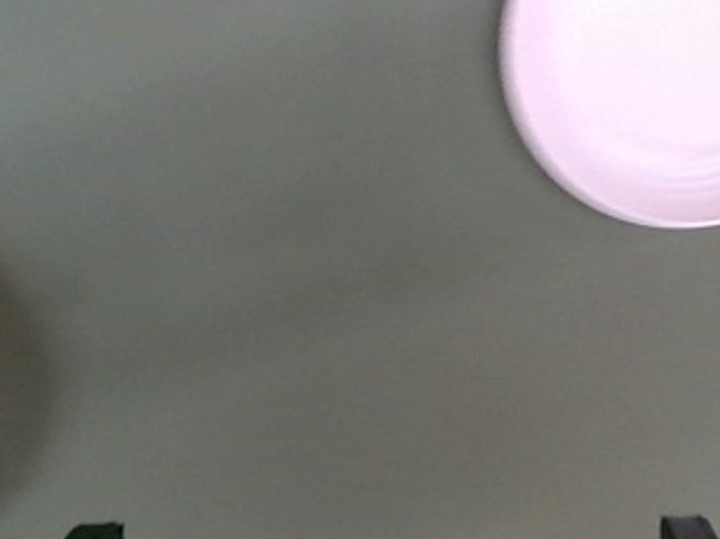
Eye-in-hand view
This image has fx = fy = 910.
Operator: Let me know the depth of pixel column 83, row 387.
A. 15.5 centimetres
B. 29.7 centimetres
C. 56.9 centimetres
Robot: C
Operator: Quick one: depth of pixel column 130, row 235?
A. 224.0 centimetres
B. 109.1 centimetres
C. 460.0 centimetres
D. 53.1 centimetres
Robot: D
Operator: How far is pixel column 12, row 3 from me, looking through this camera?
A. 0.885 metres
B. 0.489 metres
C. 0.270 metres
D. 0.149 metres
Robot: B
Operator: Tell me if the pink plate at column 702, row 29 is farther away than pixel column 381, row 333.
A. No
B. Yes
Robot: A
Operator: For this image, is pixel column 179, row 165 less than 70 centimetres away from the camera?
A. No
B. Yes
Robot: B
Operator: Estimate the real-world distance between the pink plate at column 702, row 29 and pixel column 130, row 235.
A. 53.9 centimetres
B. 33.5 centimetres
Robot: B
